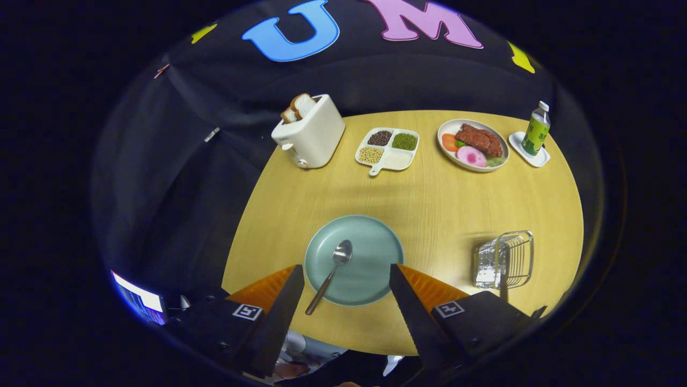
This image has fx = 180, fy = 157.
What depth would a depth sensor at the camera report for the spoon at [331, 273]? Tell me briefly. The camera is separated from the spoon at [331, 273] by 32.2cm.
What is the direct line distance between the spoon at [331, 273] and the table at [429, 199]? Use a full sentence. The spoon at [331, 273] and the table at [429, 199] sit about 26.8cm from each other.
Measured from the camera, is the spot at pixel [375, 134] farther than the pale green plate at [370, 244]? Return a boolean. True
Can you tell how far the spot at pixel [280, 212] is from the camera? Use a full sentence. The distance from the camera to the spot at pixel [280, 212] is 47.9cm.
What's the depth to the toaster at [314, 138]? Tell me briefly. The toaster at [314, 138] sits 43.0cm from the camera.
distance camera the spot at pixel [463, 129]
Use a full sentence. In this image, the depth of the spot at pixel [463, 129] is roughly 38.6cm.
